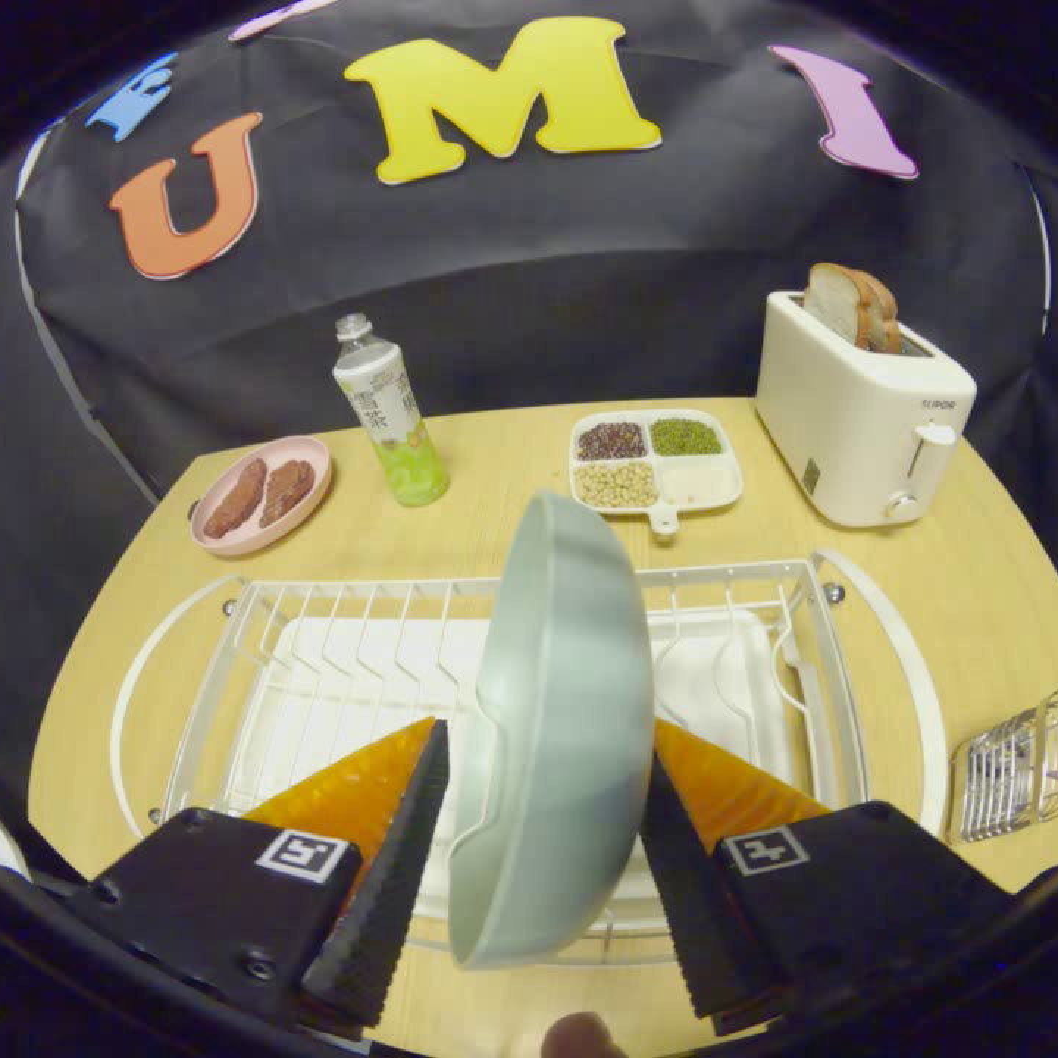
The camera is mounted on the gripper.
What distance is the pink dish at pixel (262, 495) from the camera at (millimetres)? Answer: Roughly 526mm
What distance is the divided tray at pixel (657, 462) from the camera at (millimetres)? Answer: Roughly 469mm
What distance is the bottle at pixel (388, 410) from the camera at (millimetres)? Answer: Roughly 393mm
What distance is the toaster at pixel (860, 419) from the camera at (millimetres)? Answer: Roughly 286mm
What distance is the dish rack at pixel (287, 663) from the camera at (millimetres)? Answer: Roughly 339mm
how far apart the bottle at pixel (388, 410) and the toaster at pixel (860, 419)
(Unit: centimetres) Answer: Roughly 39.4cm
